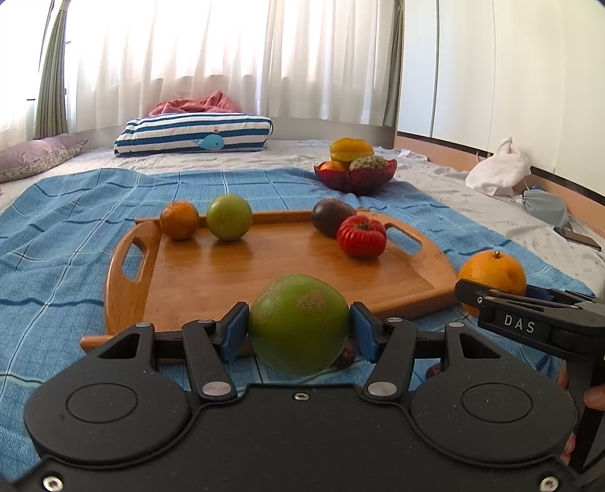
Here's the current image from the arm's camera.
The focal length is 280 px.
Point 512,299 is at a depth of 137 mm.
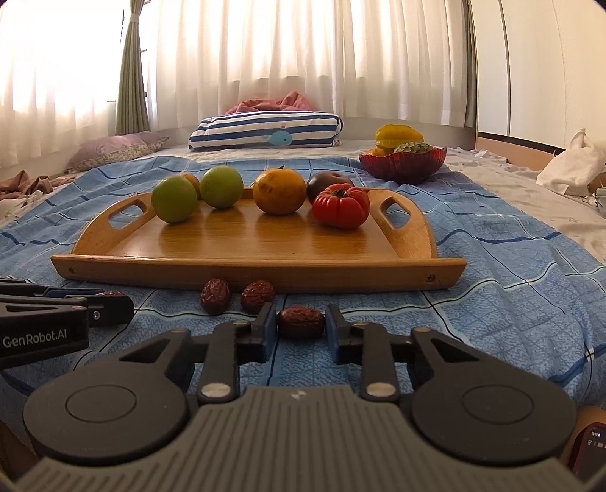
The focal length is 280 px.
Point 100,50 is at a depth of 1133 mm.
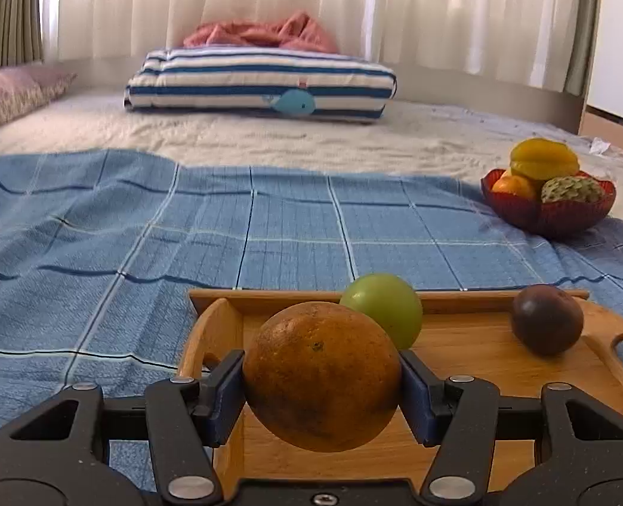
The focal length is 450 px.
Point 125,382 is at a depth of 263 mm.
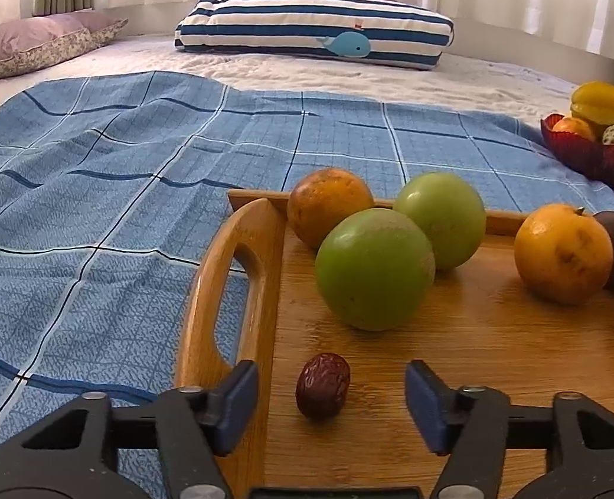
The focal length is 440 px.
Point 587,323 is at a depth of 229 mm.
